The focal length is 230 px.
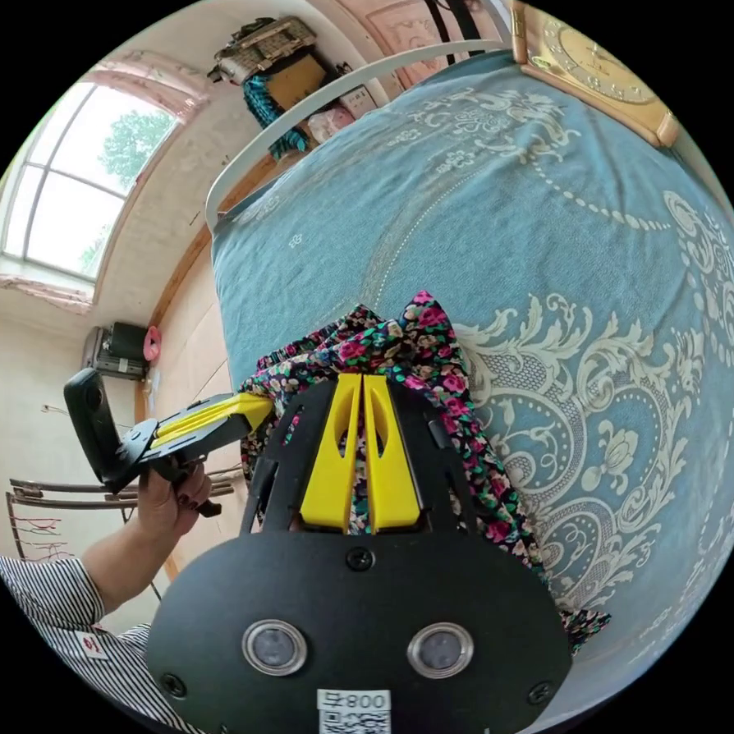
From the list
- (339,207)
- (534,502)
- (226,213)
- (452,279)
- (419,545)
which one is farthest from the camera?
(226,213)

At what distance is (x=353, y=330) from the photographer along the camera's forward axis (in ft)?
0.684

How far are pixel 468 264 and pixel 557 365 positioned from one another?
0.133 m

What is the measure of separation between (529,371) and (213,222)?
0.690 meters

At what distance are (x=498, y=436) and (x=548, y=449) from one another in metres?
0.049

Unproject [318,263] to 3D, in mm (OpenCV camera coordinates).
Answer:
(-67, -147, 307)

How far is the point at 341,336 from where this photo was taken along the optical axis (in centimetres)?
20.9

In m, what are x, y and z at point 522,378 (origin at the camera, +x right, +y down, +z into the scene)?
(0.138, 0.009, 0.179)

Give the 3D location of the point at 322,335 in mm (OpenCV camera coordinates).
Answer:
(-44, -32, 226)

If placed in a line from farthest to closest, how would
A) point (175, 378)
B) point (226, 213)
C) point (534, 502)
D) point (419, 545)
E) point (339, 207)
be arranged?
1. point (175, 378)
2. point (226, 213)
3. point (339, 207)
4. point (534, 502)
5. point (419, 545)

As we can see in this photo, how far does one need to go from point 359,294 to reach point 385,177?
0.691 feet

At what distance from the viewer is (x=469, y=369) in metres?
0.201

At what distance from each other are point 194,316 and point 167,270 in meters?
1.135

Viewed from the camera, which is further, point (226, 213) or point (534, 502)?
point (226, 213)

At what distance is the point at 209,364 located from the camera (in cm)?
172.0

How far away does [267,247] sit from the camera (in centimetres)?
37.4

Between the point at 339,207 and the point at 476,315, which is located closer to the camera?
the point at 476,315

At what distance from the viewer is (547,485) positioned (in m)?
0.150

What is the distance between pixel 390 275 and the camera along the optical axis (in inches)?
10.06

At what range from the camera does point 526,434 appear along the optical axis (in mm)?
168

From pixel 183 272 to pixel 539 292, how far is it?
12.406 ft

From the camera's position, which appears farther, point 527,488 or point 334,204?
point 334,204

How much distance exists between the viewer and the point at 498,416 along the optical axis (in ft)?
0.598
